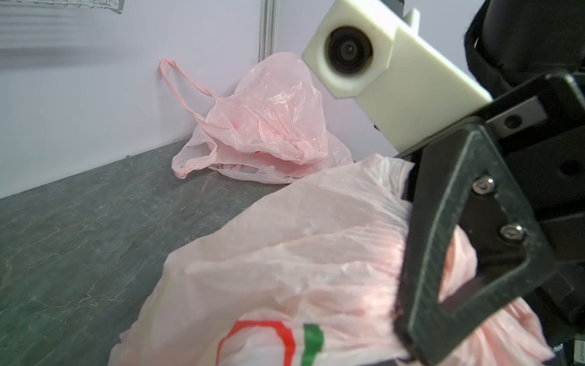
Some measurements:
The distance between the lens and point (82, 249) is 35.1 cm.
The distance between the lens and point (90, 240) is 36.3 cm.
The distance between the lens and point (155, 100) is 56.6 cm.
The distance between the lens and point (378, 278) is 6.7 cm.
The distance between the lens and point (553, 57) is 11.0 cm.
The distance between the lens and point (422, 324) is 6.0 cm.
